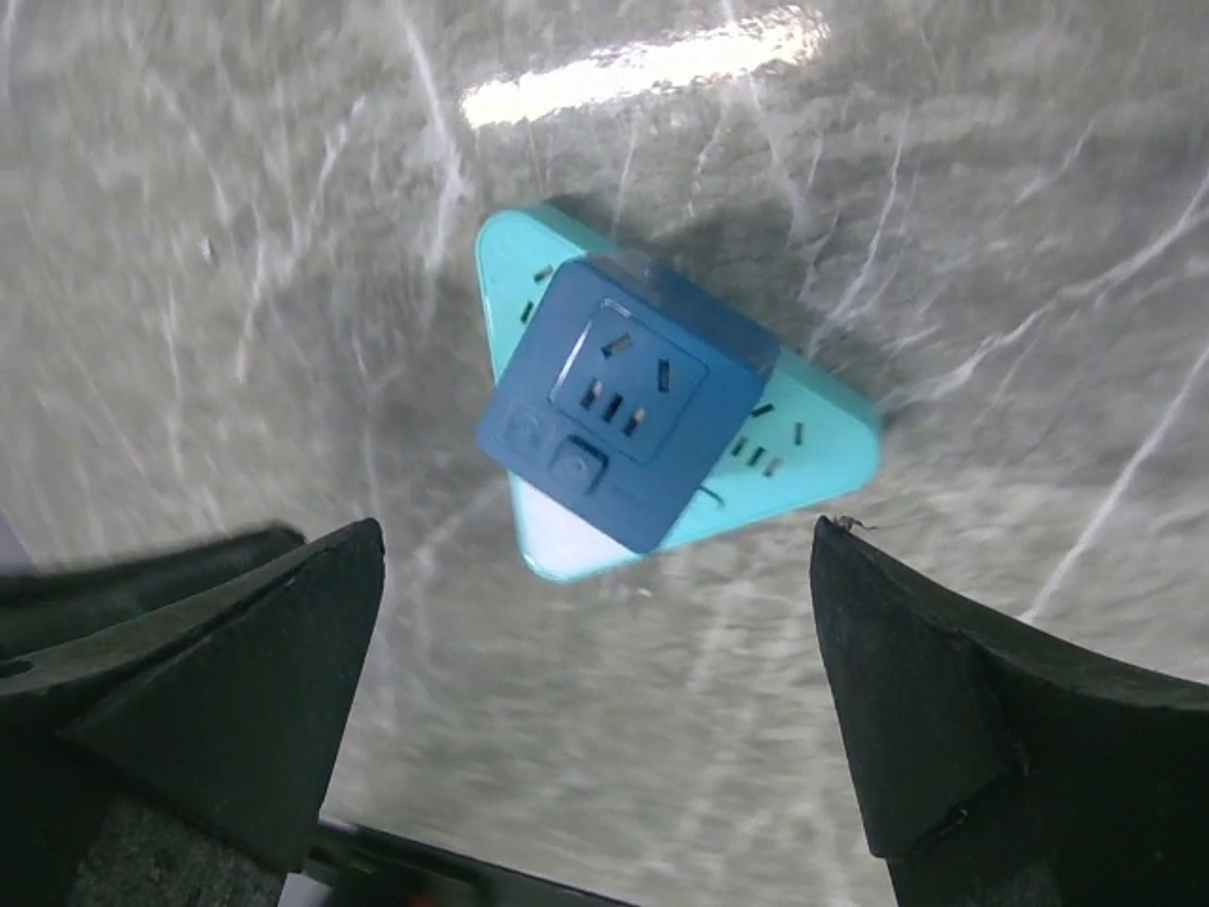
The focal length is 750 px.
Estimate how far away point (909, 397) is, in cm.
24.9
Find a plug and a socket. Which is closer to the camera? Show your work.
Plug: at (631, 382), depth ≈ 18.2 cm
Socket: at (807, 444), depth ≈ 23.3 cm
Depths: 18.2 < 23.3
Answer: plug
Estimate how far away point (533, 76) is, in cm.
24.6
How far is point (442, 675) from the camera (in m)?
0.426
